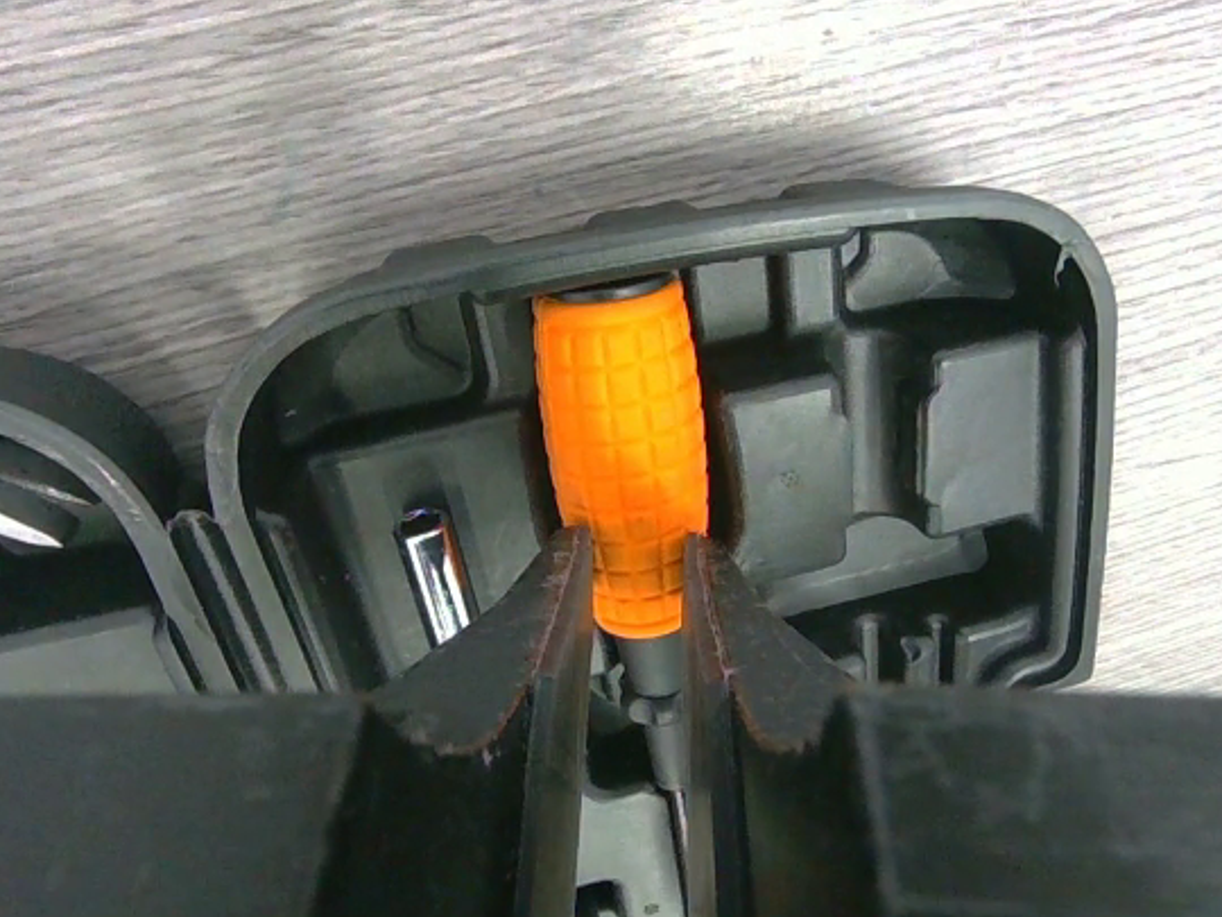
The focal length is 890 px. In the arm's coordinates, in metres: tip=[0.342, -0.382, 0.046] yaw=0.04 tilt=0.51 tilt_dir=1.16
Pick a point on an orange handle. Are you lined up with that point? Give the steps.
Orange handle: pixel (621, 388)
Going straight down, the gripper lands at: (630, 548)
Offset right in the picture: about -0.002 m
Offset up in the picture: about 0.030 m
Picture right, in the arm's axes = (cos(yaw), sin(yaw)) = (cos(0.04), sin(0.04)) = (0.999, 0.040)
Picture up, in the arm's axes = (-sin(yaw), cos(yaw)) = (-0.040, 0.999)
Move = offset right * picture right + offset up * picture up = -0.002 * (0.999, 0.040) + 0.030 * (-0.040, 0.999) = (-0.003, 0.030) m
Target = tip + move = (0.342, -0.382) + (-0.003, 0.030) = (0.339, -0.352) m
Distance to move = sqrt((-0.003)^2 + 0.030^2) = 0.030 m
Lined up (within 0.02 m)? 0.030 >= 0.02, so no
